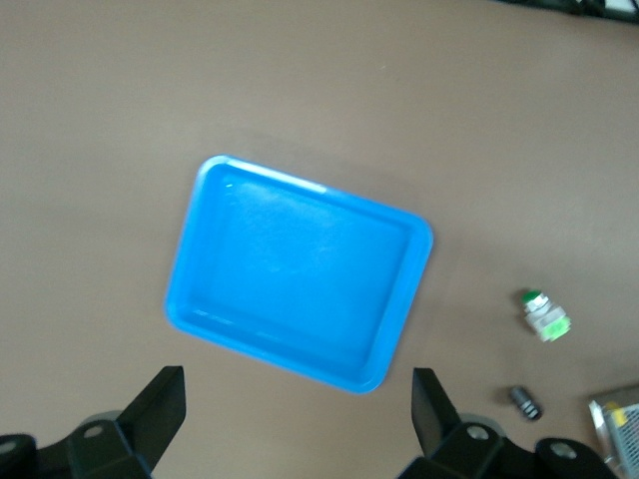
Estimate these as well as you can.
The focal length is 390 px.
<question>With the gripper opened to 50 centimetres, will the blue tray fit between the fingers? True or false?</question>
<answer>true</answer>
